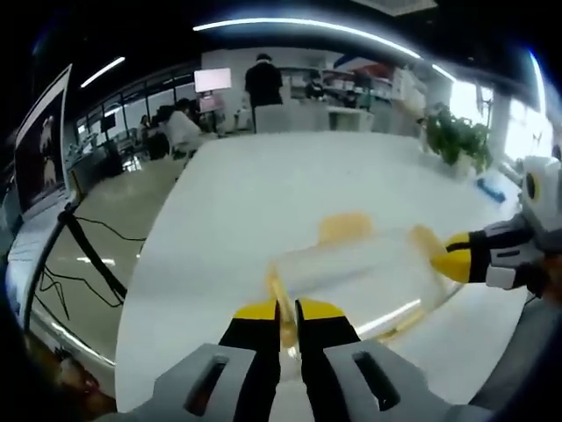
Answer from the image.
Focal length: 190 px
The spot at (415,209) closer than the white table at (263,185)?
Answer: yes
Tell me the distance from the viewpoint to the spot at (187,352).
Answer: Roughly 15.4 cm.
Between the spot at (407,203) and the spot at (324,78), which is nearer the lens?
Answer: That's the spot at (407,203).
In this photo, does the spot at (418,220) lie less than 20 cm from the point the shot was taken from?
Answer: no
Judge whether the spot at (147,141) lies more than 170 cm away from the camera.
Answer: yes
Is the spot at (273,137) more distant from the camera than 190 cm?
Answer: no
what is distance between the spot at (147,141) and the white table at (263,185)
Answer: The distance is about 426.5 cm.
